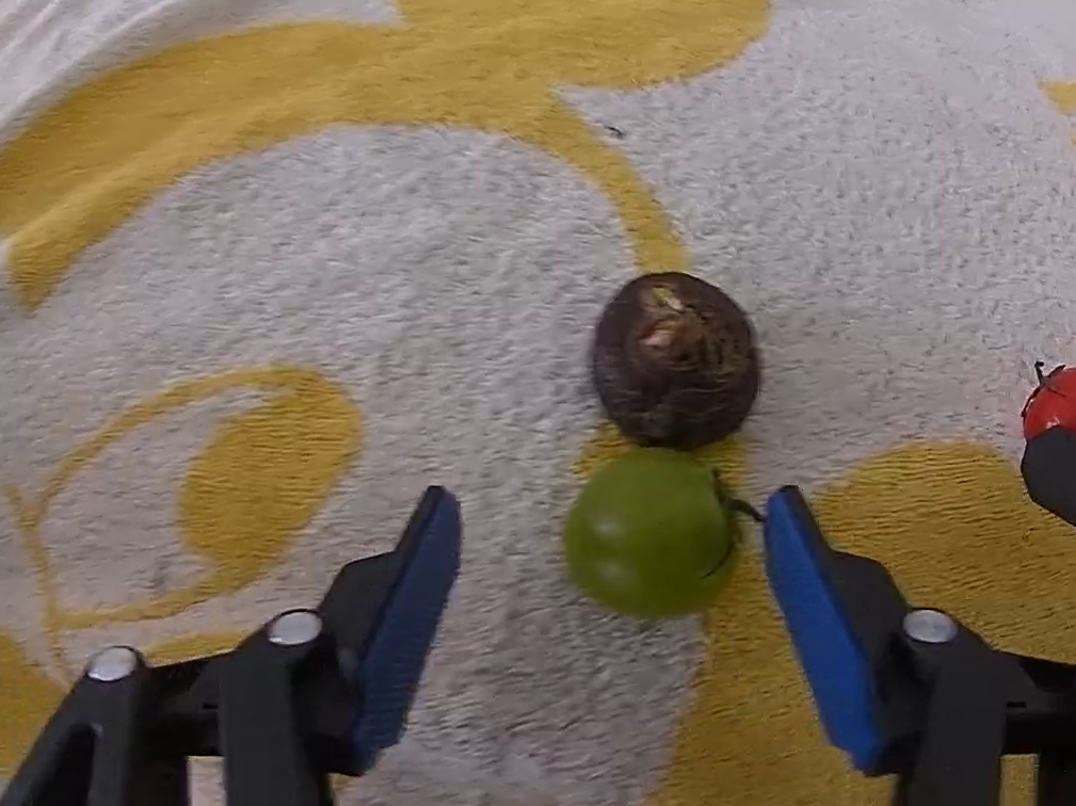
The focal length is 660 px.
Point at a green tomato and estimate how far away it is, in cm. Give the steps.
Location: (653, 530)
Opposite edges: (567, 520), (734, 546)
Apparent size = √((734 − 567)² + (546 − 520)²) = 169 px
Physical size ≈ 3.2 cm
Depth = focal length × physical size ÷ apparent size = 660 × 3.2 ÷ 169 = 12.5 cm
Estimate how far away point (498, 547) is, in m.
0.137
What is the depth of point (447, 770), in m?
0.114
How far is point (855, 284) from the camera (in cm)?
17.2
